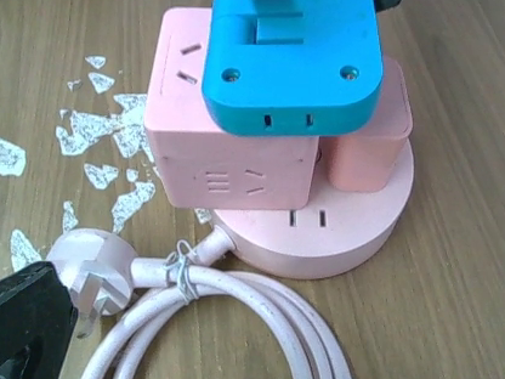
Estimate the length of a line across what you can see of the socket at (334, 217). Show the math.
Real size ≈ 8.3 cm
Endpoints: (240, 258), (411, 184)
Size in pixels = √((411 - 240)² + (258 - 184)²) = 186 px
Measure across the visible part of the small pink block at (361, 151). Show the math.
Real size ≈ 5.1 cm
Endpoints: (335, 187), (406, 93)
Size in pixels = √((406 - 335)² + (187 - 93)²) = 118 px
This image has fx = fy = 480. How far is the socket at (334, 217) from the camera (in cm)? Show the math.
Distance from the camera = focal length × real size / size in pixels = 480 × 8.3 / 186 = 21.4 cm
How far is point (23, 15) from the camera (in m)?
0.302
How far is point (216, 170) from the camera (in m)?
0.174
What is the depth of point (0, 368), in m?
0.080
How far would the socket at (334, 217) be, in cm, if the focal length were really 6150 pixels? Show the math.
Distance from the camera = focal length × real size / size in pixels = 6150 × 8.3 / 186 = 274.4 cm
